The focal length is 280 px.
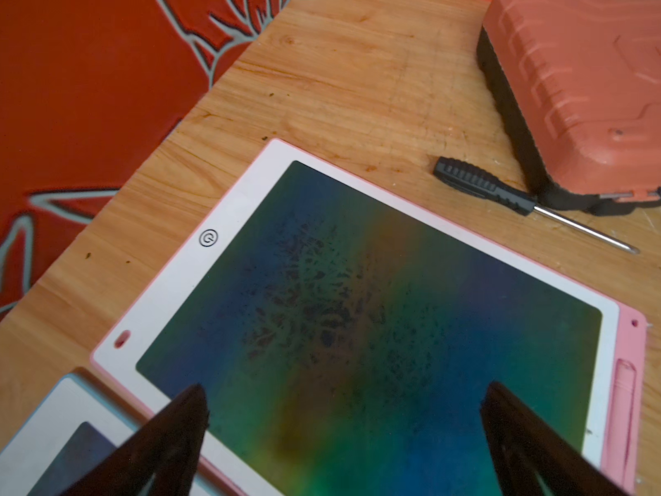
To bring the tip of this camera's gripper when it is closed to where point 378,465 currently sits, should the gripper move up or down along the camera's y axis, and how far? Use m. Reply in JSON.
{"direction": "down", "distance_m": 0.054}

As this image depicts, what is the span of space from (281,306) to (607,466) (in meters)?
0.187

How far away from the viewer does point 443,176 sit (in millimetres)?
200

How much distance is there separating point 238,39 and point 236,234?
27.6 centimetres

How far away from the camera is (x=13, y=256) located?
229mm

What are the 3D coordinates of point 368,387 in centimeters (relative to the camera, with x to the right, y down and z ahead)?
(2.1, 7.3, 15.6)

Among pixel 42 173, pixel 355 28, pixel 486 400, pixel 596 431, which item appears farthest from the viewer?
pixel 355 28

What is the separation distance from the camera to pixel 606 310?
0.163 m

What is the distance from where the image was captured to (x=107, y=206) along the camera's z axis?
0.725ft

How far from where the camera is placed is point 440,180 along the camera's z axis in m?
0.207

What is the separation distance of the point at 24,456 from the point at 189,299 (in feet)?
0.339

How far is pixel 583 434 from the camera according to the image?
0.459ft

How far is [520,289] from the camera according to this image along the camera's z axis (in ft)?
0.561

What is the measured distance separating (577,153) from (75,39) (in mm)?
356

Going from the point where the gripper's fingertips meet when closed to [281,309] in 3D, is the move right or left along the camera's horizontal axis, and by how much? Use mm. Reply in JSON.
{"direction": "left", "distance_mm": 34}

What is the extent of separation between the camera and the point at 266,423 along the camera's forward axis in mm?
152

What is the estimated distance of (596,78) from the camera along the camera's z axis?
168 millimetres

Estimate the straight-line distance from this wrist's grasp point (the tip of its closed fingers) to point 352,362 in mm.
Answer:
67

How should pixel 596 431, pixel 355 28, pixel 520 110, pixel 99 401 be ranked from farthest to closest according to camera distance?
pixel 355 28 > pixel 520 110 > pixel 99 401 > pixel 596 431

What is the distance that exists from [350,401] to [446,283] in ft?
0.290

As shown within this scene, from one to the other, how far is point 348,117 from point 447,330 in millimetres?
182

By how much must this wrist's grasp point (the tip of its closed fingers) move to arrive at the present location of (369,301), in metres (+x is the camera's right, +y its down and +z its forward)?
(0.021, -0.017, 0.078)

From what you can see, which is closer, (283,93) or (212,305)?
(212,305)

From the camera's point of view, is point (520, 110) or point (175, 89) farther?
point (175, 89)

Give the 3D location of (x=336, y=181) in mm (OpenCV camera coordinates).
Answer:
(6, -48, 213)

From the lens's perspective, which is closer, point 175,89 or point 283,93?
point 283,93

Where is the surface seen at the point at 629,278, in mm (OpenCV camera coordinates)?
(194, 19, 172)
